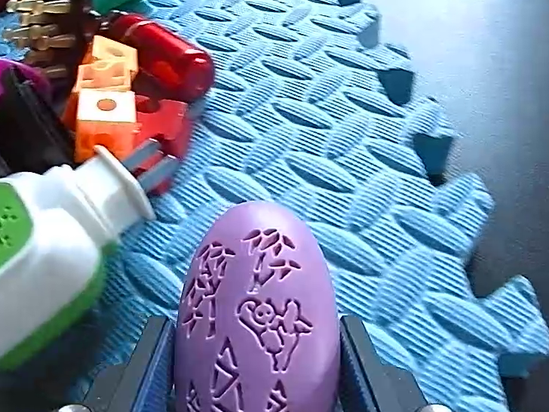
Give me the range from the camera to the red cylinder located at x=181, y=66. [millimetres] ~191mm
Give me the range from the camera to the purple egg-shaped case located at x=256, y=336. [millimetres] ~101mm
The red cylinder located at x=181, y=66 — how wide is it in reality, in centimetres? ~2.2cm
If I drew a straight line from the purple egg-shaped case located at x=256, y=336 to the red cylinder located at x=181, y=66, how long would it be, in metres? ~0.130m
